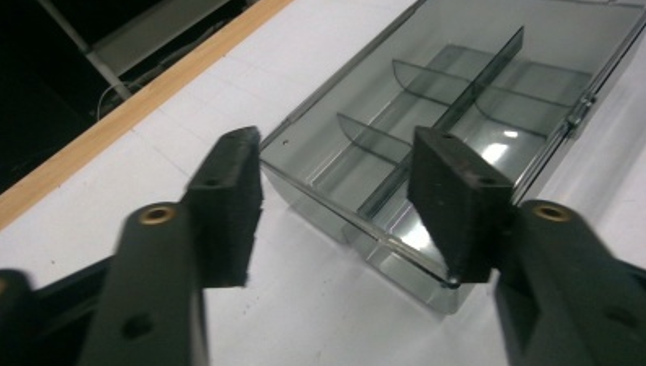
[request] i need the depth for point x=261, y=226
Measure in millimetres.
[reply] It's about 220 millimetres away.
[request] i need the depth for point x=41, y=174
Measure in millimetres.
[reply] It's about 363 millimetres away.
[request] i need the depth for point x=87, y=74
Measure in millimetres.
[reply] It's about 1344 millimetres away.
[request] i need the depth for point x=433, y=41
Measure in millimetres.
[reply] It's about 268 millimetres away.
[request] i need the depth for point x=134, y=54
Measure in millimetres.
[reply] It's about 1442 millimetres away.
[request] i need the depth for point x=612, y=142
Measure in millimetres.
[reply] It's about 190 millimetres away.
